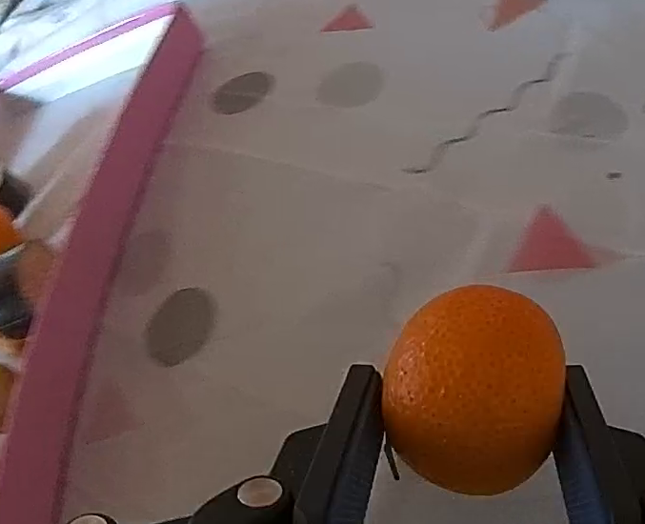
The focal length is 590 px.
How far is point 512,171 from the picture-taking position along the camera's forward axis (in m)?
0.192

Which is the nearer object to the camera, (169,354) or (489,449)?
(489,449)

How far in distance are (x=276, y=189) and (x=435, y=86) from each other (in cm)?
7.8

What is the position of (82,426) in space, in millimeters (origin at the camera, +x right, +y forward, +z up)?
(-93, 203, -61)

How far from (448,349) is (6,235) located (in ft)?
0.786

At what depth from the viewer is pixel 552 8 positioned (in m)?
0.234

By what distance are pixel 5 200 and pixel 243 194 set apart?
0.509 feet

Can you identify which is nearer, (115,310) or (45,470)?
(45,470)

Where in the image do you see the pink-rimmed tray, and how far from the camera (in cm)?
(114,169), 24.1 cm

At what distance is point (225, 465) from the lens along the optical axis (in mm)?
173

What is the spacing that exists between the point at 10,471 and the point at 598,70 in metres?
0.262

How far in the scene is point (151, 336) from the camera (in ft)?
0.696

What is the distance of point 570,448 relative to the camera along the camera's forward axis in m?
0.087

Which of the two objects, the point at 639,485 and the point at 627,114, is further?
the point at 627,114

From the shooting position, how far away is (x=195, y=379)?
0.195 m

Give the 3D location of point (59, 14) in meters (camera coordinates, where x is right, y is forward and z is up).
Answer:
(-0.252, 0.464, 0.213)

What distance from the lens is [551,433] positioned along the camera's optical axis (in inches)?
3.77

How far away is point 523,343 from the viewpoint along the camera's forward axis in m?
0.097
